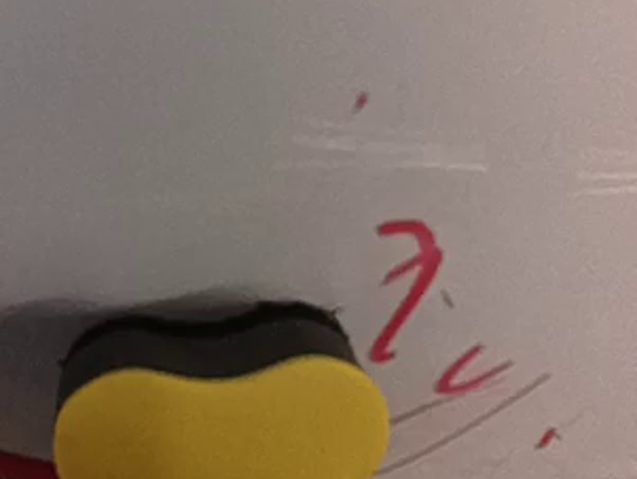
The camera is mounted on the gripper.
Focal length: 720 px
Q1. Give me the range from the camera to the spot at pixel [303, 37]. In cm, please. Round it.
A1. 7cm

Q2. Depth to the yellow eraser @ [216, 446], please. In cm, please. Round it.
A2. 8cm

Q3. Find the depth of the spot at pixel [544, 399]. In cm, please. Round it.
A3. 13cm

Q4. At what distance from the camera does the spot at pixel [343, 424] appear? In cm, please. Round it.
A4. 8cm

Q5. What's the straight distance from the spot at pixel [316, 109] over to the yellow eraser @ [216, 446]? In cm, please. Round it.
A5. 4cm

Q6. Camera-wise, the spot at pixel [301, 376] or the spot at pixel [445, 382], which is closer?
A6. The spot at pixel [301, 376]

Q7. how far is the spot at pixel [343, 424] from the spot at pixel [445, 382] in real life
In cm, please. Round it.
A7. 4cm

